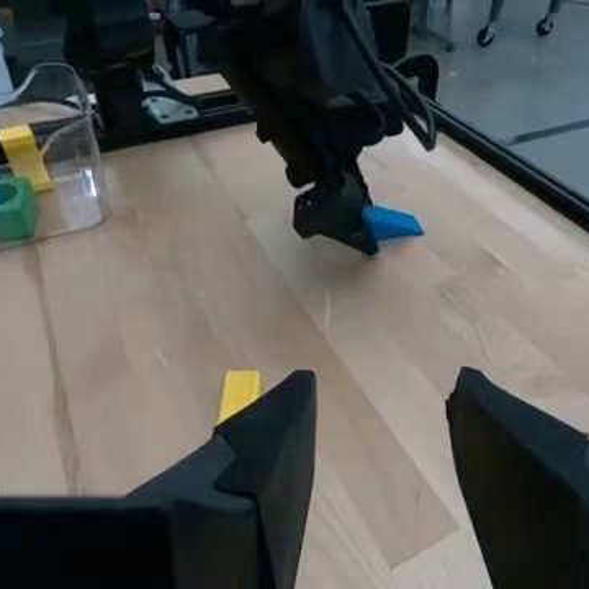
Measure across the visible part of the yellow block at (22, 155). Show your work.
True span ≈ 6.9 cm
Endpoints: (11, 126), (37, 192)
Span in the image = √((37 − 11)² + (192 − 126)²) = 71 px
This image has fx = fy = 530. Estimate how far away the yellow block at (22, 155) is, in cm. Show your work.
Depth = focal length × true span ÷ span in the image = 530 × 6.9 ÷ 71 = 51.5 cm
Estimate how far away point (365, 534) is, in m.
0.303
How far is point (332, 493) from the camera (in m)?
0.321
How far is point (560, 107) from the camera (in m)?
2.772
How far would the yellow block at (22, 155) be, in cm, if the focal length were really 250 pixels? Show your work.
Depth = focal length × true span ÷ span in the image = 250 × 6.9 ÷ 71 = 24.3 cm
